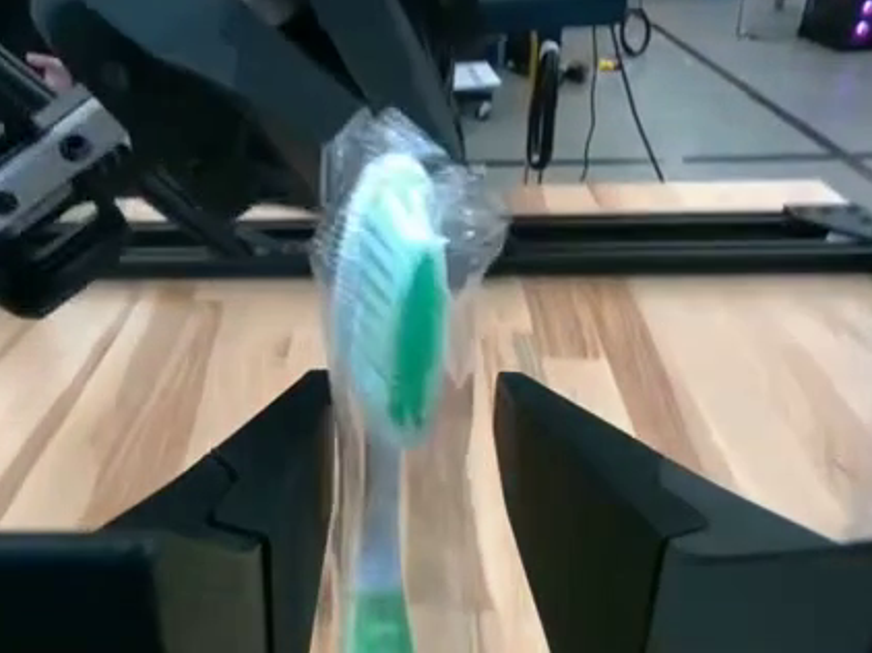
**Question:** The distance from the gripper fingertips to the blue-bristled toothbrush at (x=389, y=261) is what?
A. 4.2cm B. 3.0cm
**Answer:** A. 4.2cm

